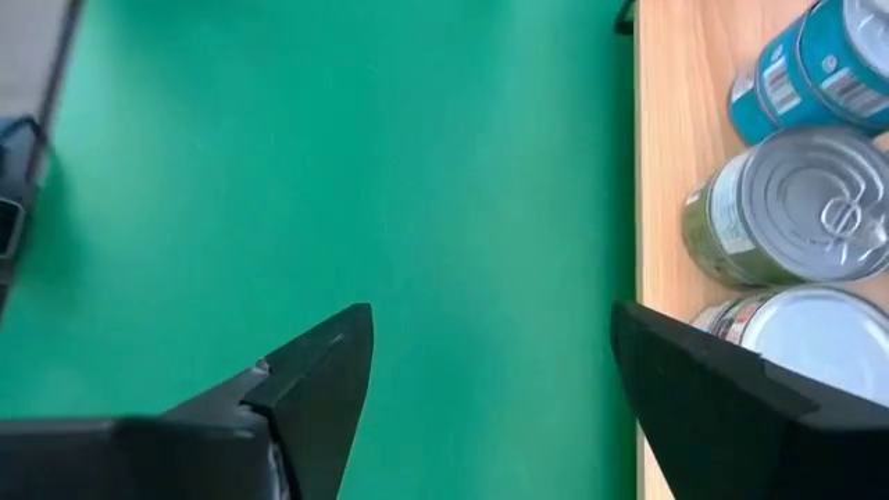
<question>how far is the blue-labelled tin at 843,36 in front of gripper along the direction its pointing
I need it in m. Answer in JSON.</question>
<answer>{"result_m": 0.151}</answer>
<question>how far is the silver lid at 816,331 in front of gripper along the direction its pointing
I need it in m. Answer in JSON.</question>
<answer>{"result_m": 0.100}</answer>
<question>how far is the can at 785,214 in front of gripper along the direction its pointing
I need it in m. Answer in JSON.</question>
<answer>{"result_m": 0.130}</answer>
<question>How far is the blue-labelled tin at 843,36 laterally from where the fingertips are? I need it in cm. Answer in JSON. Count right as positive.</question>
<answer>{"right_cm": 18.8}</answer>
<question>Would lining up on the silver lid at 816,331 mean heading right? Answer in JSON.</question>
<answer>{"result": true}</answer>
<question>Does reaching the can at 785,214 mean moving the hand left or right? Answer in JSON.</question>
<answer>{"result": "right"}</answer>
